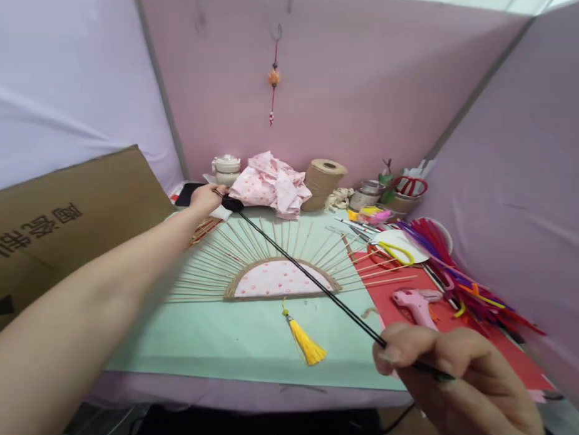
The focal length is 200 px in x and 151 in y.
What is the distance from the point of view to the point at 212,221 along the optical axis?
539 mm

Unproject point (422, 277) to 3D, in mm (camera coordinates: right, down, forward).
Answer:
(303, 183, 469)

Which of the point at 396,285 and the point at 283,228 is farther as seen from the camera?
the point at 283,228

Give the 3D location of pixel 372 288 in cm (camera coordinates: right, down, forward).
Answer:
(17.2, 19.4, 42.0)

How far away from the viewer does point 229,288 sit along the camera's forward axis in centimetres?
35.4

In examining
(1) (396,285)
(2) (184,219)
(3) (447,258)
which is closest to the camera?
(2) (184,219)

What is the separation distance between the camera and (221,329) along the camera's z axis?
303 mm

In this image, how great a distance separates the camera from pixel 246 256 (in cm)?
44.3

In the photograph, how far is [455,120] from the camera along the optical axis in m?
0.543

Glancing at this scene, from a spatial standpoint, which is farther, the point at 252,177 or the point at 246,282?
the point at 252,177

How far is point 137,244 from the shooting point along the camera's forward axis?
26.8 centimetres

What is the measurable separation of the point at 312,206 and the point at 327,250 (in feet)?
0.703

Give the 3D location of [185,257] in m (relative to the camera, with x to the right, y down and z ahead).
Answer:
(-0.228, 0.115, 0.419)

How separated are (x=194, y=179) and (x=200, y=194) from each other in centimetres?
32.5

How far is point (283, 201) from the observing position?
0.537 metres

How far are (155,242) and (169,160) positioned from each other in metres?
0.421

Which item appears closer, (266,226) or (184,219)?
(184,219)

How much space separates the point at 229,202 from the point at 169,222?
275 mm

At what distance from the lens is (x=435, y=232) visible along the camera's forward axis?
533mm

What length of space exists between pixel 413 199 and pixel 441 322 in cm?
41.3

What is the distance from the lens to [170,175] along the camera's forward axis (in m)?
0.581

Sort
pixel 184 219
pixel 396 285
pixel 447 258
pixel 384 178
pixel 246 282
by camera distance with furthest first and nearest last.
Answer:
pixel 384 178 → pixel 447 258 → pixel 396 285 → pixel 246 282 → pixel 184 219

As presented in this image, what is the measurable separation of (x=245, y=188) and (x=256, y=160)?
11.9 centimetres
